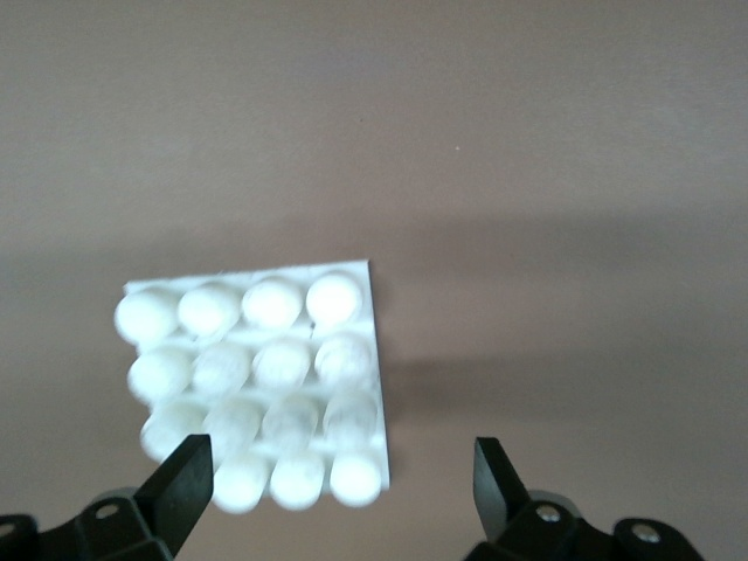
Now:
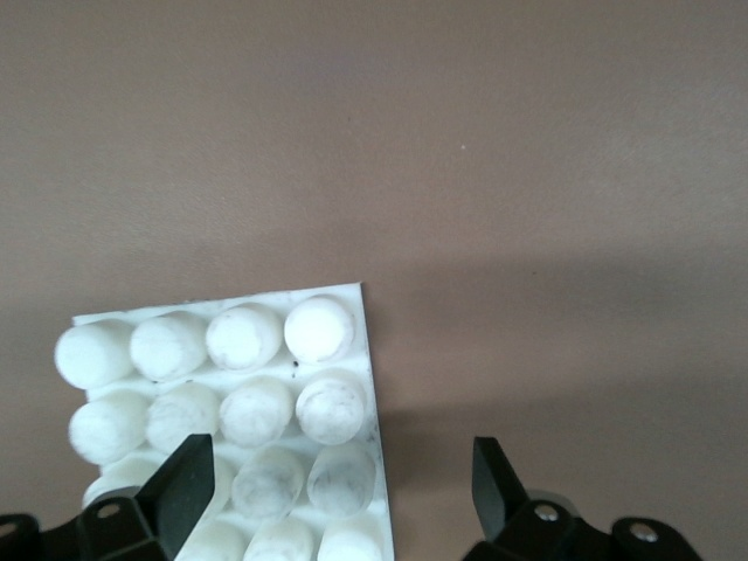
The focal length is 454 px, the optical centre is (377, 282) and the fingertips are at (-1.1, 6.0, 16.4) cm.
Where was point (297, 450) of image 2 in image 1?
[314, 395]
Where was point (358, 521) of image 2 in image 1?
[363, 450]
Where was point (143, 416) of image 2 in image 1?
[188, 368]
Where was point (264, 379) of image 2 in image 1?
[288, 339]
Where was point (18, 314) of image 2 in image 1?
[76, 279]
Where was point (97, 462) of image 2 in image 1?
[150, 402]
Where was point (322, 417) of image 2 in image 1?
[335, 371]
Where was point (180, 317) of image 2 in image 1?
[220, 288]
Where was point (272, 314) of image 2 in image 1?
[296, 287]
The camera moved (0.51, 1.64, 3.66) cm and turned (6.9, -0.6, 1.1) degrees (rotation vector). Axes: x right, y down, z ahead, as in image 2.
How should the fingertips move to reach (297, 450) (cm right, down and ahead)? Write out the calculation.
Match in image 1: (314, 395)
Lens distortion: small
Without the rotation = (314, 395) rotated by (-6.9, 0.6, -1.1) degrees = (319, 456)
Disparity in x = 319 - 297 = 22 px
Pixels from centre = 319 - 377 = -58 px
Depth = (focal length * move right - pixels from centre * move ahead) / disparity = (454 * 0.51 - (-58) * 3.66) / 22 = (231.54 - (-212.28)) / 22 = 443.82 / 22 = 20.2 cm
Right of the camera = (x - centre x) * depth / focal length = (297 - 377) * 20.2 / 454 = -3.6 cm
Down from the camera = (y - centre y) * depth / focal length = (450 - 282) * 20.2 / 454 = 7.5 cm
Offset = (right, down, depth) - fingertips = (-3.6, 7.5, 20.2) - (-1.1, 6.0, 16.4) = (-2.5, 1.5, 3.8) cm
Would the fingertips close on that exact spot? no
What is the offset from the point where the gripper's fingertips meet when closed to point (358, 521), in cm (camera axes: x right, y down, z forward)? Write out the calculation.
Match in image 1: (363, 450)
Lens distortion: small
Without the rotation = (363, 450) rotated by (-6.9, 0.6, -1.1) degrees = (371, 516)
Disparity in x = 371 - 358 = 13 px
Pixels from centre = 371 - 377 = -6 px
Depth = (focal length * move right - pixels from centre * move ahead) / disparity = (454 * 0.51 - (-6) * 3.66) / 13 = (231.54 - (-21.96)) / 13 = 253.5 / 13 = 19.5 cm
Right of the camera = (x - centre x) * depth / focal length = (358 - 377) * 19.5 / 454 = -0.8 cm
Down from the camera = (y - centre y) * depth / focal length = (521 - 282) * 19.5 / 454 = 10.3 cm
Offset = (right, down, depth) - fingertips = (-0.8, 10.3, 19.5) - (-1.1, 6.0, 16.4) = (0.3, 4.3, 3.1) cm
Would the fingertips close on that exact spot? no
